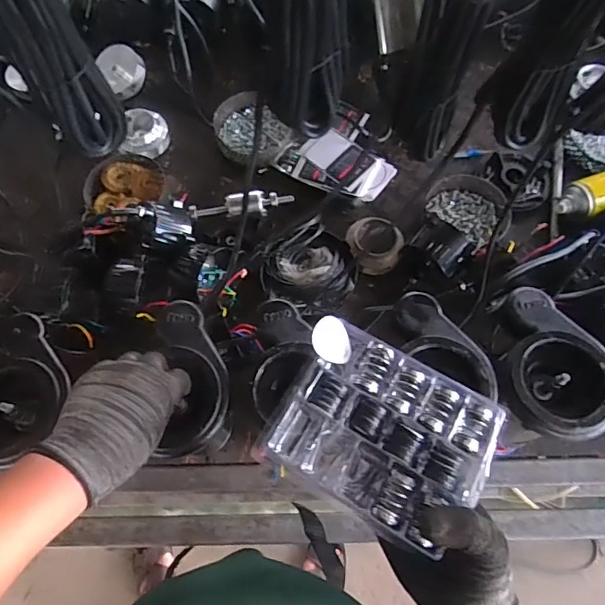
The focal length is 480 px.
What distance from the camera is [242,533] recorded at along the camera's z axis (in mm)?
622

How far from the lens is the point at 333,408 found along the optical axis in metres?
0.395

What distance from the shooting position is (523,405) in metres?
0.505

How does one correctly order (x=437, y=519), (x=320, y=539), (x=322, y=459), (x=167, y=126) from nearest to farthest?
(x=437, y=519) → (x=322, y=459) → (x=320, y=539) → (x=167, y=126)

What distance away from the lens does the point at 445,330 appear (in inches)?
21.24

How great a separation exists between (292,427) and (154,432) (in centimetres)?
12.9

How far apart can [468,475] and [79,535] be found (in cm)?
52.1

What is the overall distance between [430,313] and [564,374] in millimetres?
152

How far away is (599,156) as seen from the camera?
2.752 ft

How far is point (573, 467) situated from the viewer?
659mm

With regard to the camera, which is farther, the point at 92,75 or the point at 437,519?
the point at 92,75

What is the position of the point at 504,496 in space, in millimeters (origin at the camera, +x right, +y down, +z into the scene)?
(536, 514, 1266)

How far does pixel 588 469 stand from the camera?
65.9 centimetres

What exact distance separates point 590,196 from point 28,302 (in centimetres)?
87.5

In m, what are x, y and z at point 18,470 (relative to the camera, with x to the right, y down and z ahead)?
(-0.216, 0.127, 0.362)

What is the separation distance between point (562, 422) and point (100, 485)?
1.471 feet

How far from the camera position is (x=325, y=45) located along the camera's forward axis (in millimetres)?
358

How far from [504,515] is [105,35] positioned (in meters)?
1.047

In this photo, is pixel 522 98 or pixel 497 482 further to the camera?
pixel 497 482

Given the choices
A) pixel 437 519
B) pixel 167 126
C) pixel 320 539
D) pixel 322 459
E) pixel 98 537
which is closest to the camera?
pixel 437 519

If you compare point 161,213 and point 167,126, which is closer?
point 161,213

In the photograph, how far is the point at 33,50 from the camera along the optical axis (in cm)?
35.4

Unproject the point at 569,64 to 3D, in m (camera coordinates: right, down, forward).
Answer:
(0.219, -0.195, 0.391)
